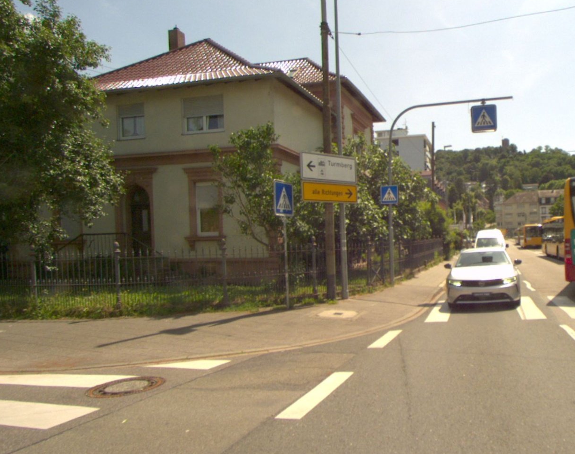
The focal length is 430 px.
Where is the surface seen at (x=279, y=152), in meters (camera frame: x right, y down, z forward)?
(-0.05, -2.59, 16.03)

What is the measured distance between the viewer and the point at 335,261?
1976cm

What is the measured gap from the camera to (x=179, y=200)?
1768 cm

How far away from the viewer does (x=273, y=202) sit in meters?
11.9

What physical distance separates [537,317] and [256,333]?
19.2 ft

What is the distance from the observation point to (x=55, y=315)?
11.5 m

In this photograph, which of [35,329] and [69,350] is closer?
[69,350]

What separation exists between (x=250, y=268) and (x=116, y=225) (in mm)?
5770

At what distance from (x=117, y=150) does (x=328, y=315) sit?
12136 mm

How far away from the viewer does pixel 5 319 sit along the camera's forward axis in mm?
12067

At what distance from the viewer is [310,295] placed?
1195 centimetres

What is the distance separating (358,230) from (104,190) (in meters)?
7.56

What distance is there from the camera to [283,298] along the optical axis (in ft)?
39.6

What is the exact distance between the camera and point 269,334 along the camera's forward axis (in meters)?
8.95

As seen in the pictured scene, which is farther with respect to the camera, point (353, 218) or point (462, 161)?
point (462, 161)

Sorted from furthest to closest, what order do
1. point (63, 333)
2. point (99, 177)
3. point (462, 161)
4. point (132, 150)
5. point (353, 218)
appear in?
point (462, 161) > point (132, 150) > point (353, 218) > point (99, 177) > point (63, 333)

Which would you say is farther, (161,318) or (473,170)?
(473,170)

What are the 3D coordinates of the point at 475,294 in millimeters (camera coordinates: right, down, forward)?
(4434, 1591, 9344)

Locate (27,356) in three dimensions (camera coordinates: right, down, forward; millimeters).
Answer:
(-4107, 2218, 8757)

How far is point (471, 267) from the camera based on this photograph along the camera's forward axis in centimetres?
1176

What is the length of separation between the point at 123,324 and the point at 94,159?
5054 mm

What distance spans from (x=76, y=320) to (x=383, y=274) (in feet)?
26.5

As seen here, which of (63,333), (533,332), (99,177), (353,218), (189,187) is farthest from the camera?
(189,187)
